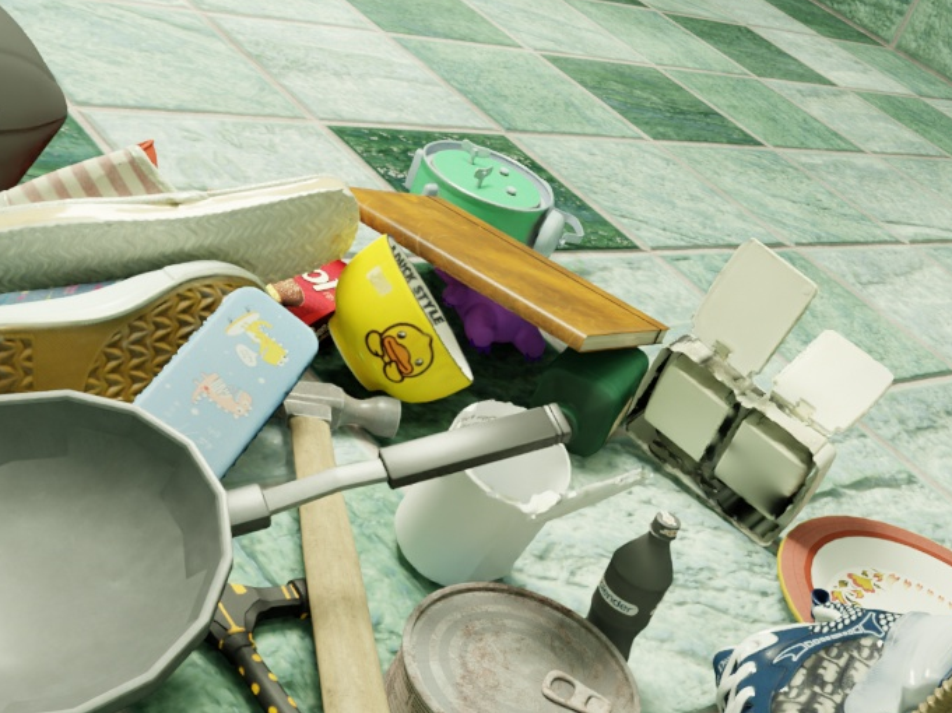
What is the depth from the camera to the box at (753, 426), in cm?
90.7
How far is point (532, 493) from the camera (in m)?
0.680
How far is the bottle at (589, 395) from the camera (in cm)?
92.9
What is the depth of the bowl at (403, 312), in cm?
88.4
